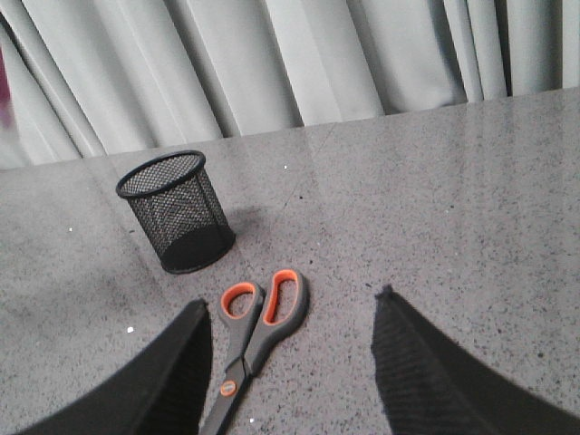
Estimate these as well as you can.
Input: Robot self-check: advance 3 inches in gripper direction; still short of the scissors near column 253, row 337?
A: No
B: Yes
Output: B
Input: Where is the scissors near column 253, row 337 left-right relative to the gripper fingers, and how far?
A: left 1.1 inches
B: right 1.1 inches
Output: A
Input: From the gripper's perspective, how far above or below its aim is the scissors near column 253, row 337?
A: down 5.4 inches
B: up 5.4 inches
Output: A
